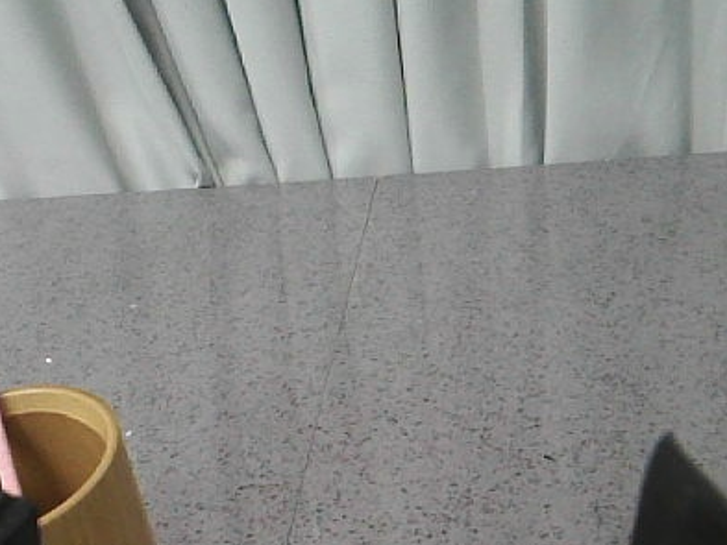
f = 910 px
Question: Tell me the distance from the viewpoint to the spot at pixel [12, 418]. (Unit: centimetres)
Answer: 33.0 cm.

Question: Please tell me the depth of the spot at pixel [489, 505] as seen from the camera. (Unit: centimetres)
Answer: 43.7 cm.

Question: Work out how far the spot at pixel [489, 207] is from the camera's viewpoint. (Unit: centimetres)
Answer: 70.9 cm.

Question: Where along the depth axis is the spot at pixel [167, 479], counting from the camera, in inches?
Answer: 18.8 in.

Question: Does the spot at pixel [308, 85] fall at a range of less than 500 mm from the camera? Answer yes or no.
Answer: No.

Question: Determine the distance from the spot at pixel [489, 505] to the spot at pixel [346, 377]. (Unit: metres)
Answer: 0.133 m.

